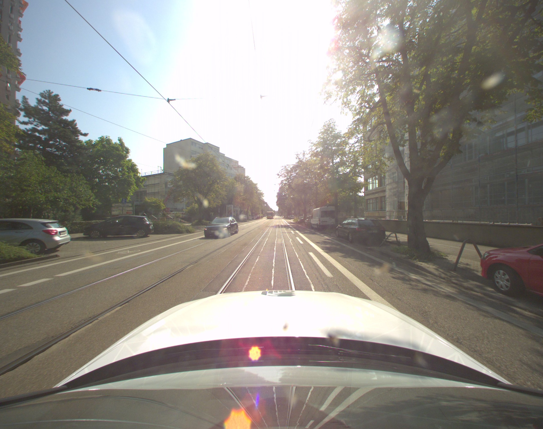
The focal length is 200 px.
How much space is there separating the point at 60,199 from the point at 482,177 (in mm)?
33371

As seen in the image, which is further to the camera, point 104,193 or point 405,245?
point 104,193

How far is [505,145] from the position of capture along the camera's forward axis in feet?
48.6

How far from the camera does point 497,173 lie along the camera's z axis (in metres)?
16.7

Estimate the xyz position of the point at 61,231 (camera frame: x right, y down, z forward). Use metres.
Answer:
(-9.24, 0.78, 8.80)

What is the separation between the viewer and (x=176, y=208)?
5125 centimetres

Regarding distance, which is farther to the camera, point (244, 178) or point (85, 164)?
point (244, 178)

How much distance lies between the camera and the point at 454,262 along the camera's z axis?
6294 millimetres

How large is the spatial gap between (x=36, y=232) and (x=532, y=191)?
88.5 feet

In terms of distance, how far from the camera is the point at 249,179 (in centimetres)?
6231

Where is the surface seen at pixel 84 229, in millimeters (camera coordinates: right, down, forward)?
(-15818, 1319, 16810)

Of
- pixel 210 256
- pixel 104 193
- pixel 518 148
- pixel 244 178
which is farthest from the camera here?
pixel 244 178

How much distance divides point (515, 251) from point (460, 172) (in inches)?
862

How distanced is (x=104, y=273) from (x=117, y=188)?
27655 millimetres

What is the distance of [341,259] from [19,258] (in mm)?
10629

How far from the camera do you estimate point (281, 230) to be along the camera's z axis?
20268 mm

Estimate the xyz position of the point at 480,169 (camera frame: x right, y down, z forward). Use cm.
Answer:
(1849, -391, 1831)

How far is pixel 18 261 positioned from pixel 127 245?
442 centimetres

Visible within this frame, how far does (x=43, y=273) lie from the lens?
5562 mm

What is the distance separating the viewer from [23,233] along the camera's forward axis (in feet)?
26.0

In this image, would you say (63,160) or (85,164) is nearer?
(63,160)

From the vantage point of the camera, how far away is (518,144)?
14014mm

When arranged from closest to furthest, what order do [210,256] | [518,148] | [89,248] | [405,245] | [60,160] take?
1. [210,256]
2. [405,245]
3. [89,248]
4. [518,148]
5. [60,160]
